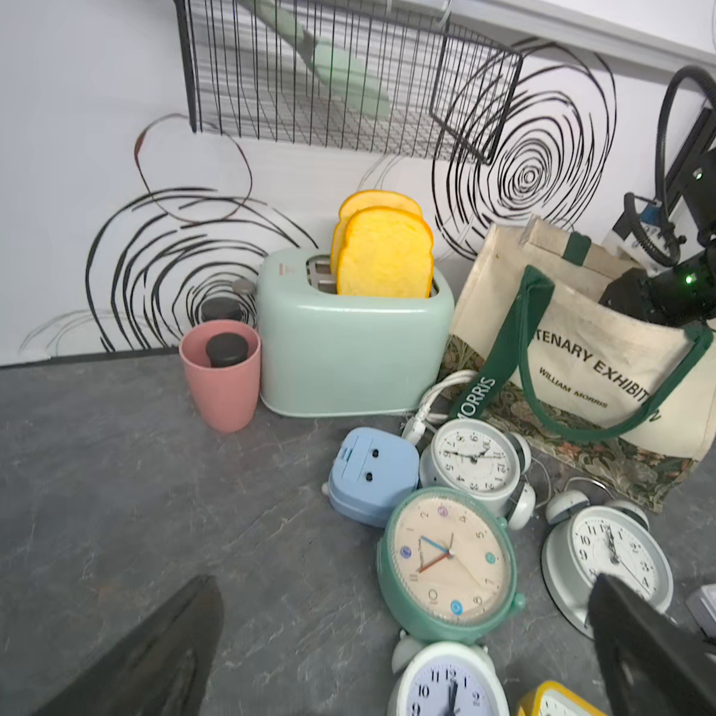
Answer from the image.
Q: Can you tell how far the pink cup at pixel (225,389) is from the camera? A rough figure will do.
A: About 41 centimeters
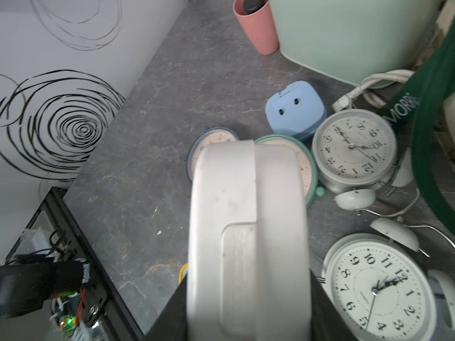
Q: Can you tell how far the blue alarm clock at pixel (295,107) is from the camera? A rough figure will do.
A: About 35 centimeters
